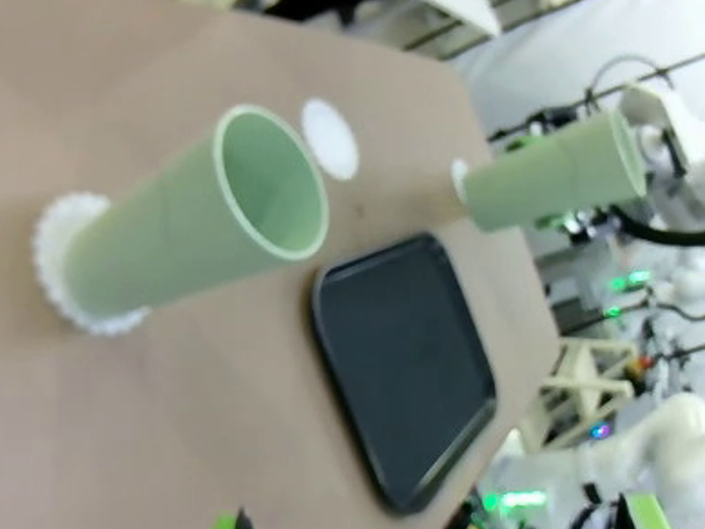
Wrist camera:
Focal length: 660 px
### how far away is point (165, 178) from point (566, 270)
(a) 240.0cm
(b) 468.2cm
(a) 240.0cm

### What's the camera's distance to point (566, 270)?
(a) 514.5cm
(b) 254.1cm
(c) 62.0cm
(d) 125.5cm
(b) 254.1cm

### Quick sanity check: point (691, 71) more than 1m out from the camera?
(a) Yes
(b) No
(a) Yes

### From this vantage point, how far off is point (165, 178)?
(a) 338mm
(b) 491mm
(a) 338mm

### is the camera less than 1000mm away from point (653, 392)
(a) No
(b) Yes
(a) No

